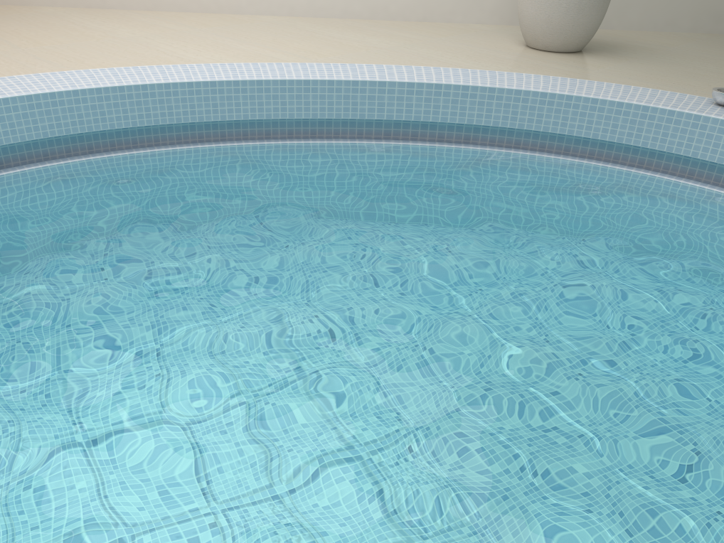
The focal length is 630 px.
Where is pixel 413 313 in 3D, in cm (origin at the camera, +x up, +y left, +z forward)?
(-13, -16, 199)

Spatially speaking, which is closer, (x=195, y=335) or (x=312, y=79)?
(x=195, y=335)

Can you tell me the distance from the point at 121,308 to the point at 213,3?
13.3ft

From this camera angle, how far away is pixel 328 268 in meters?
2.21

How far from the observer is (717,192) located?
9.72 ft

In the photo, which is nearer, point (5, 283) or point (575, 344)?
point (575, 344)

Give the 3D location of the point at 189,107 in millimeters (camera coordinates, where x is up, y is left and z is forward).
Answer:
(803, 845, 3092)

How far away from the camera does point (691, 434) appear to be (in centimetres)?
157

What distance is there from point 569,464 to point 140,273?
4.80 ft

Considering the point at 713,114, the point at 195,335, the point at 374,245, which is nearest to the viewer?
the point at 195,335

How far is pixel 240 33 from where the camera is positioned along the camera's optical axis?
4.53 m

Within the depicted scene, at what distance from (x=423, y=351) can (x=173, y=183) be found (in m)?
1.54

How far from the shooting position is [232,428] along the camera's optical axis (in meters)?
1.53

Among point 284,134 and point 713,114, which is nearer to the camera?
point 713,114

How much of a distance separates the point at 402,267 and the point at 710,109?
181cm

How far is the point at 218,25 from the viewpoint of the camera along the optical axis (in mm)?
4792

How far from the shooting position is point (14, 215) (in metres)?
2.46

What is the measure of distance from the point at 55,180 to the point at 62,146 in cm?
31

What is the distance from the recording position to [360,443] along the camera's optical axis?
150 cm

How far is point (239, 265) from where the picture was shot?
220 cm

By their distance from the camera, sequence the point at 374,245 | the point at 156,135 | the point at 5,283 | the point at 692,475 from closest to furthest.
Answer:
1. the point at 692,475
2. the point at 5,283
3. the point at 374,245
4. the point at 156,135

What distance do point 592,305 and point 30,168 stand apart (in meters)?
2.47

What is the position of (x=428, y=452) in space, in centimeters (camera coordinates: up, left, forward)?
(-43, -16, 149)
